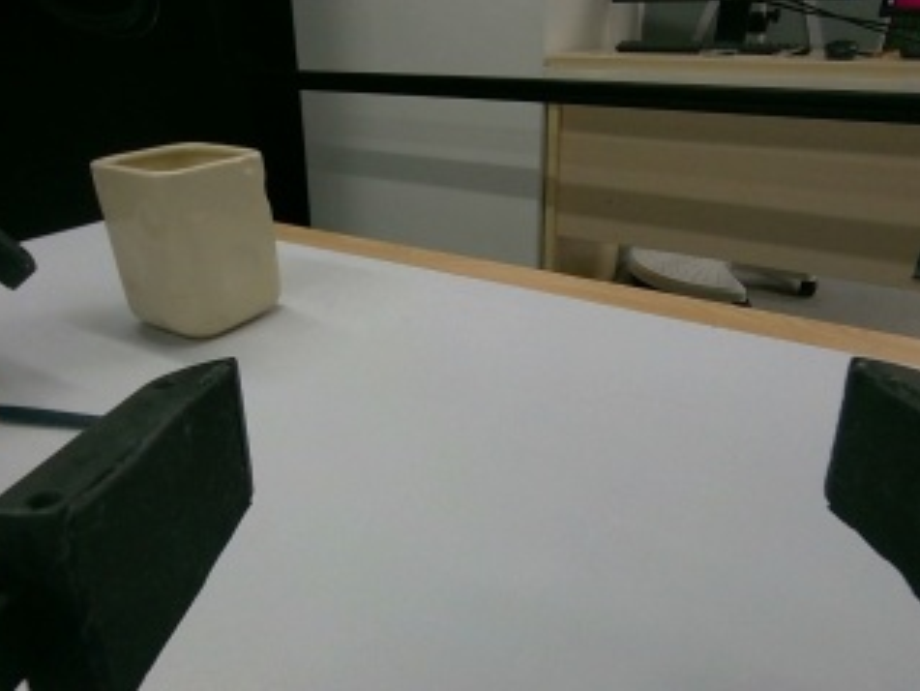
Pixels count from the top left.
Can you confirm whether the cup is wider than 0.05 m? (Y/N)

Y.

Should the cup go left or right if it is to be horizontally centred in this photo?

Right.

